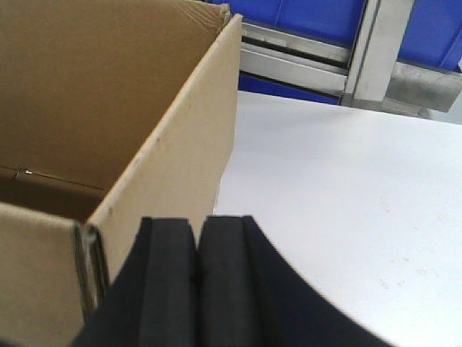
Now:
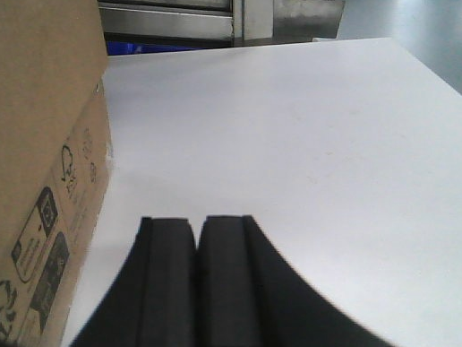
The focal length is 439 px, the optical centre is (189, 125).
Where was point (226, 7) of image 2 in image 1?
[344, 63]
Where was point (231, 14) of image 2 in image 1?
[346, 73]
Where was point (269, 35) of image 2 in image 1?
[380, 99]
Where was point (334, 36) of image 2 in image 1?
[446, 110]
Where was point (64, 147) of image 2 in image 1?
hidden
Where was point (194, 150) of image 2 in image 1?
[283, 218]
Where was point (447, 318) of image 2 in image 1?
out of view
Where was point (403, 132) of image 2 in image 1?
out of view
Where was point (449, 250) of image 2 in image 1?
out of view
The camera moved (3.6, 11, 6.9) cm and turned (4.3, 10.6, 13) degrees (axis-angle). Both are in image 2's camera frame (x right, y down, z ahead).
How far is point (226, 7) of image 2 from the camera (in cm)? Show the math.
Match in image 1: (344, 63)
Lens distortion: small
Corrected for the turn = (344, 63) rotated by (-4.3, -10.6, -13) degrees = (244, 76)
Shift in y = 76 − 7 = 69 px
Pixels from centre = 76 − 125 = -49 px
Depth = (focal length × move down − pixels from centre × move ahead) ÷ shift = (439 × 11 − (-49) × 6.9) ÷ 69 = (4829 − (-338.1)) ÷ 69 = 5167.1 ÷ 69 = 74.9 cm
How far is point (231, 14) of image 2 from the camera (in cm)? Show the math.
Match in image 1: (346, 73)
Lens distortion: small
Corrected for the turn = (346, 73) rotated by (-4.3, -10.6, -13) degrees = (248, 84)
Shift in y = 84 − 14 = 70 px
Pixels from centre = 84 − 125 = -41 px
Depth = (focal length × move down − pixels from centre × move ahead) ÷ shift = (439 × 11 − (-41) × 6.9) ÷ 70 = (4829 − (-282.9)) ÷ 70 = 5111.9 ÷ 70 = 73.0 cm
